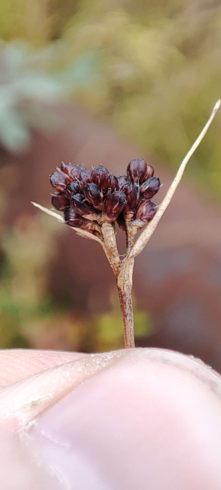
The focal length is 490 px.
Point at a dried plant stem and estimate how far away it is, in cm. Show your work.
Location: (122, 281)
Endpoints: (109, 223), (133, 346)
Size in pixels = sqrt((133 - 109)^2 + (346 - 223)^2) = 125 px
Real size: about 1.2 cm
Depth = focal length * real size / size in pixels = 490 * 1.2 / 125 = 4.7 cm
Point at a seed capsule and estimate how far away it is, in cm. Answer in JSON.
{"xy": [115, 203], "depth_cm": 4.4}
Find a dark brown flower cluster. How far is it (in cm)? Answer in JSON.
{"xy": [104, 194], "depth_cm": 4.5}
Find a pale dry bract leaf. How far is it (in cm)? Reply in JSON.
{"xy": [62, 220], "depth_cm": 4.9}
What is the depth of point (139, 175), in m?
0.05
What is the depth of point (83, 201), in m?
0.04
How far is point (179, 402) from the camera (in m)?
0.04
